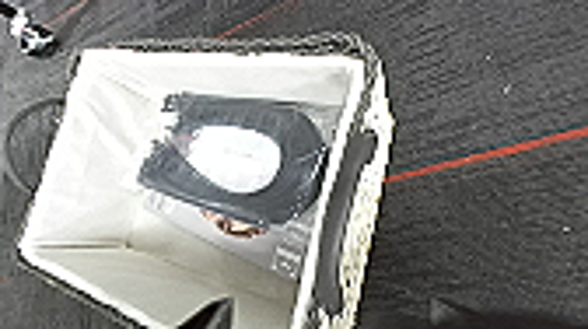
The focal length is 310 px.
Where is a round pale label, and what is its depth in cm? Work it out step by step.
Position in the image: (236, 155)
Endpoints: (221, 183), (248, 129)
Span in the image = √((248 - 221)² + (183 - 129)²) = 60 px
True span ≈ 7.4 cm
Distance from the camera = focal length · true span / span in the image = 310 · 7.4 / 60 = 38.2 cm
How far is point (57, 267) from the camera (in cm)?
33.0
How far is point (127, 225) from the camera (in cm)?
48.3
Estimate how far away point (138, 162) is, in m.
0.441
